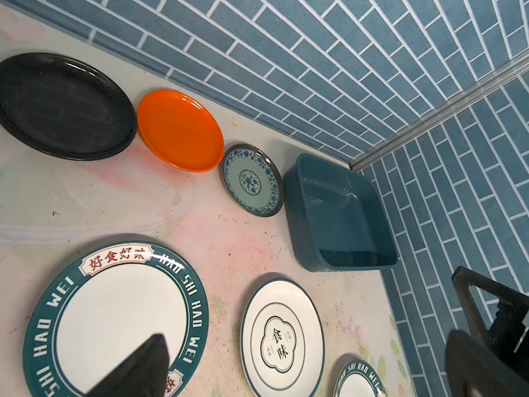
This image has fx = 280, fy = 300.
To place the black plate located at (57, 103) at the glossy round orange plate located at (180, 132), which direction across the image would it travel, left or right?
right

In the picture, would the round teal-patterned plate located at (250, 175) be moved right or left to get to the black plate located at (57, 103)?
left

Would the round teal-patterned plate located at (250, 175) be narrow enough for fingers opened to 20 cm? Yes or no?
yes

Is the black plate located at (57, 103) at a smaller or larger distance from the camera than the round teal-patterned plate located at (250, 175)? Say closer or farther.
closer

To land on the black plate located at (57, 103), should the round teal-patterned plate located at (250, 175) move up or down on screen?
up

